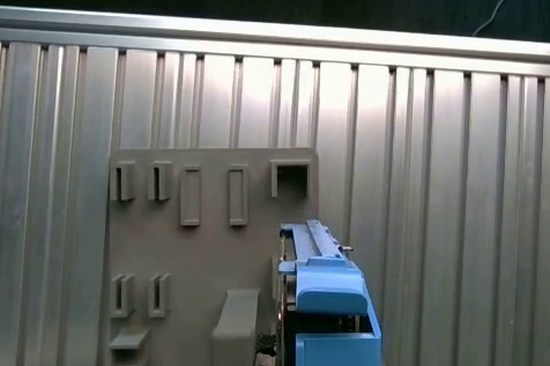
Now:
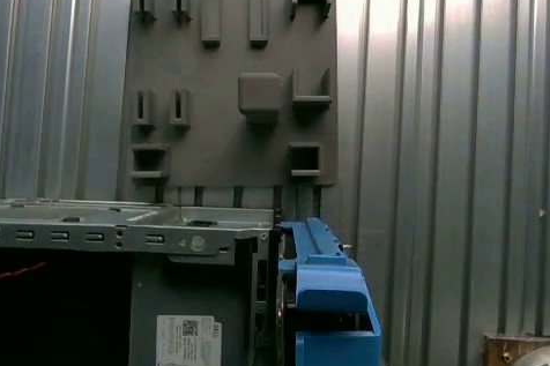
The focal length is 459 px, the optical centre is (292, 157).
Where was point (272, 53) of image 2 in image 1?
[252, 232]
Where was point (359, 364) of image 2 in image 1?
on the gripper
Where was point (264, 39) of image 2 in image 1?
[244, 223]
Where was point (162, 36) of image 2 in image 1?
[140, 218]
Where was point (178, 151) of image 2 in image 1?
[158, 334]
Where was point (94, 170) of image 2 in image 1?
[73, 350]
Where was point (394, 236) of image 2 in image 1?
out of view
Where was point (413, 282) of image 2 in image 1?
out of view
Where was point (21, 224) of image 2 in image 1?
out of view
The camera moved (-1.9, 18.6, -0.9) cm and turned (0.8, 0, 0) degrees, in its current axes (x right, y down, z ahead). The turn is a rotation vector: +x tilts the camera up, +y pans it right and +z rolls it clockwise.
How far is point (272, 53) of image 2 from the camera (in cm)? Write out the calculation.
Same point in image 1: (252, 232)
Lens distortion: small
Without the rotation = (252, 232) rotated by (-0.8, 0, 0) degrees = (252, 239)
Disparity in y = 239 - 53 = 186 px
Pixels from centre = 239 - 157 = 82 px
Depth = (focal length * move down - pixels from centre * move ahead) / disparity = (459 * 18.6 - 82 * (-0.9)) / 186 = (8537.4 - (-73.8)) / 186 = 8611.2 / 186 = 46.3 cm
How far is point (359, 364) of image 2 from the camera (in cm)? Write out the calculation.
Same point in image 1: it moves with the camera, so can't triangulate
Depth by eye ~ 10.7 cm
